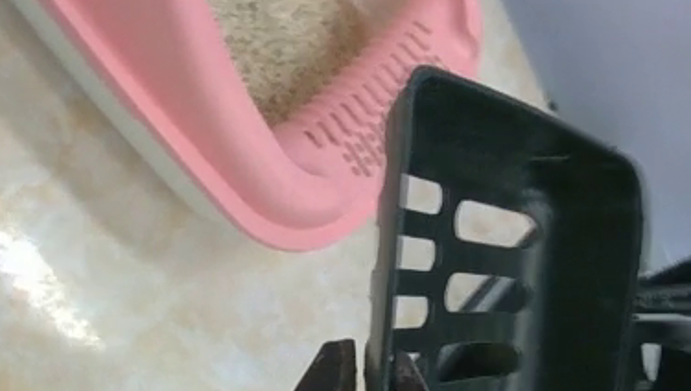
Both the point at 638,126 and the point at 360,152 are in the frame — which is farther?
the point at 638,126

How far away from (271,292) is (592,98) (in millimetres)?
455

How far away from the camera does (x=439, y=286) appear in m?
0.163

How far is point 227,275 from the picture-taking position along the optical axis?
0.516 m

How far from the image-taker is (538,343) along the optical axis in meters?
0.194

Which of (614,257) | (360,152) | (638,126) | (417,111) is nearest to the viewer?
(417,111)

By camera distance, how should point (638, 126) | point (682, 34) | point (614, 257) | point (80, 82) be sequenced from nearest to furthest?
point (614, 257)
point (80, 82)
point (682, 34)
point (638, 126)

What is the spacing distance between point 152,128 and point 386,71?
0.173 m

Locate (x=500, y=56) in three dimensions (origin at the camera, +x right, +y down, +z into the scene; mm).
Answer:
(144, -128, 750)

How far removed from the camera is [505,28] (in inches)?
30.11

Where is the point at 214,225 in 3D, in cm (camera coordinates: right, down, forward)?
(-8.4, 2.0, 51.6)

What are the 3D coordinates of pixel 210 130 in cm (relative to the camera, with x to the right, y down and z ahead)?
(-6.8, -3.2, 41.1)

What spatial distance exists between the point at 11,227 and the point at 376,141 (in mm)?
221

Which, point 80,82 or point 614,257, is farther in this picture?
point 80,82

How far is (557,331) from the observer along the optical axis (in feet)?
0.633

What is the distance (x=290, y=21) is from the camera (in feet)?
1.830

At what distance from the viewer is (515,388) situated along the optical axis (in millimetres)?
193

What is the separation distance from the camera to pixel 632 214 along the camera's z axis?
0.185 m

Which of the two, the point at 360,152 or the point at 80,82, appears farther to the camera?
the point at 360,152

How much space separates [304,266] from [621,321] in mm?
383

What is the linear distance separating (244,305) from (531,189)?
0.357m

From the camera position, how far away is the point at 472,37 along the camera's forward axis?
55.9cm

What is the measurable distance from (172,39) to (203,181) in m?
0.076
